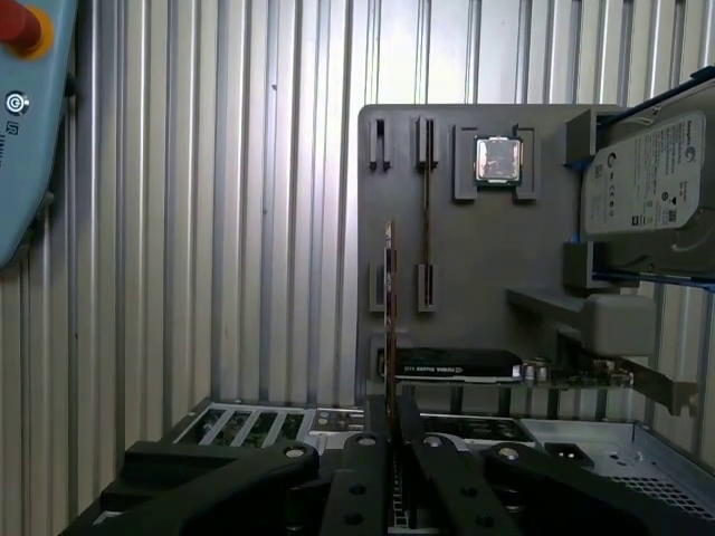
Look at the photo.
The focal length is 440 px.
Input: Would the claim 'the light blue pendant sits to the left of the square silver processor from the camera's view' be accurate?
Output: yes
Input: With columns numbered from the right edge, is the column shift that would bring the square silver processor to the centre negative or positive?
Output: positive
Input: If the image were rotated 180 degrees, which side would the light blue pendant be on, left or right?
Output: right
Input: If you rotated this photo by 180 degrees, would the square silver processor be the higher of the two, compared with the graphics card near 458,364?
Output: no
